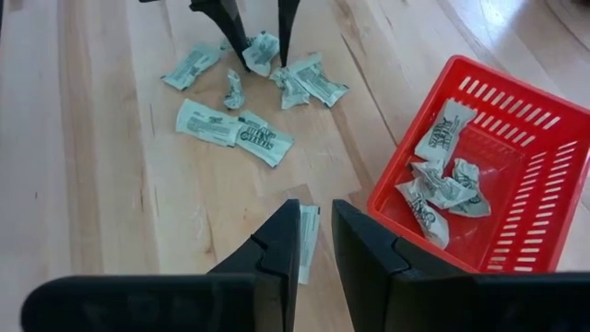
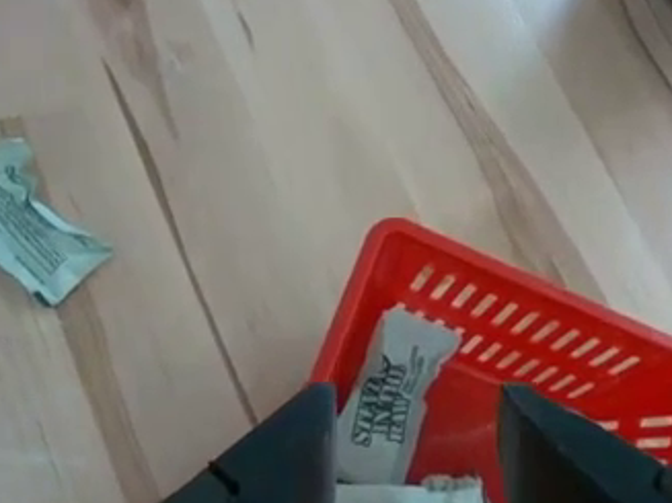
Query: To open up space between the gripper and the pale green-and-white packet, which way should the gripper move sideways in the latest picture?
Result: right
